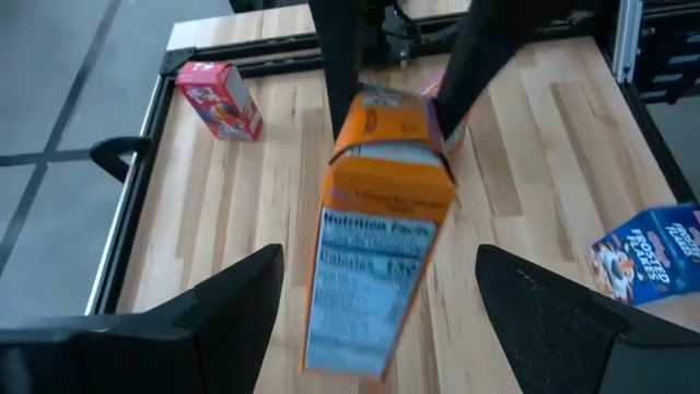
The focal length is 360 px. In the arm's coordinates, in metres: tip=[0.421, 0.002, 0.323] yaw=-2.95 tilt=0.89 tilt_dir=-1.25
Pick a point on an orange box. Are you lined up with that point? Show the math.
Orange box: at (387, 185)
Spot straight below the gripper: (387, 272)
Error right in the image: about 0.003 m
Error up in the image: about 0.016 m
Image right, in the arm's axes = (cos(yaw), sin(yaw)) = (cos(-2.95), sin(-2.95)) = (-0.982, -0.190)
Image up, in the arm's axes = (-sin(yaw), cos(yaw)) = (0.190, -0.982)
Move = error right * image right + error up * image up = 0.003 * (-0.982, -0.190) + 0.016 * (0.190, -0.982) = (0.000, -0.016) m
Goal = tip + move = (0.421, 0.002) + (0.000, -0.016) = (0.421, -0.014) m
Distance to move = sqrt(0.000^2 + (-0.016)^2) = 0.016 m
Lined up (within 0.02 m)? 0.016 < 0.02, so yes
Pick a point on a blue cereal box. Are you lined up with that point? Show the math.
Blue cereal box: at (645, 262)
Spot straight below the gripper: (387, 272)
Error right in the image: about 0.226 m
Error up in the image: about 0.076 m
Image right, in the arm's axes = (cos(yaw), sin(yaw)) = (cos(-2.95), sin(-2.95)) = (-0.982, -0.190)
Image up, in the arm's axes = (-sin(yaw), cos(yaw)) = (0.190, -0.982)
Move = error right * image right + error up * image up = 0.226 * (-0.982, -0.190) + 0.076 * (0.190, -0.982) = (-0.207, -0.118) m
Goal = tip + move = (0.421, 0.002) + (-0.207, -0.118) = (0.214, -0.116) m
Distance to move = sqrt((-0.207)^2 + (-0.118)^2) = 0.238 m
Lined up (within 0.02 m)? 0.238 >= 0.02, so no
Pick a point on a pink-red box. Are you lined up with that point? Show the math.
Pink-red box: at (210, 82)
Spot straight below the gripper: (387, 272)
Error right in the image: about -0.229 m
Error up in the image: about 0.330 m
Image right, in the arm's axes = (cos(yaw), sin(yaw)) = (cos(-2.95), sin(-2.95)) = (-0.982, -0.190)
Image up, in the arm's axes = (-sin(yaw), cos(yaw)) = (0.190, -0.982)
Move = error right * image right + error up * image up = -0.229 * (-0.982, -0.190) + 0.330 * (0.190, -0.982) = (0.288, -0.281) m
Goal = tip + move = (0.421, 0.002) + (0.288, -0.281) = (0.709, -0.279) m
Distance to move = sqrt(0.288^2 + (-0.281)^2) = 0.402 m
Lined up (within 0.02 m)? 0.402 >= 0.02, so no
